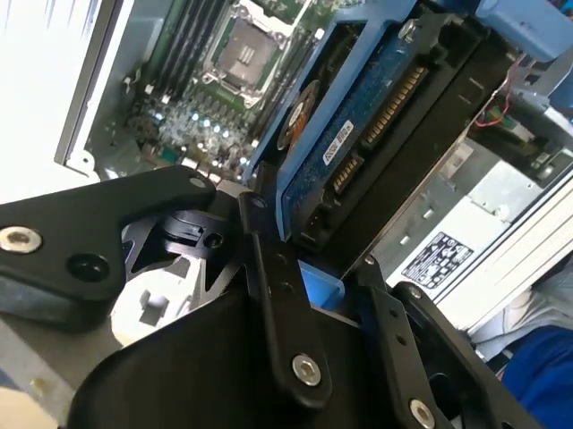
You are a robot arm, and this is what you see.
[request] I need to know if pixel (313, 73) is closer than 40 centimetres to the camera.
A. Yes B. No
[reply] A.
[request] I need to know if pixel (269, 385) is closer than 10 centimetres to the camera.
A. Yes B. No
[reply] A.
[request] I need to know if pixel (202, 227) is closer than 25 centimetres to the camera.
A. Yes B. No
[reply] A.
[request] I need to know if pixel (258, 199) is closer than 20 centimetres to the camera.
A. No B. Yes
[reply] B.
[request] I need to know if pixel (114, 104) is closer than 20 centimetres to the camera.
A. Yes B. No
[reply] B.
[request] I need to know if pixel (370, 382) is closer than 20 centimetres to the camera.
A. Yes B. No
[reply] A.
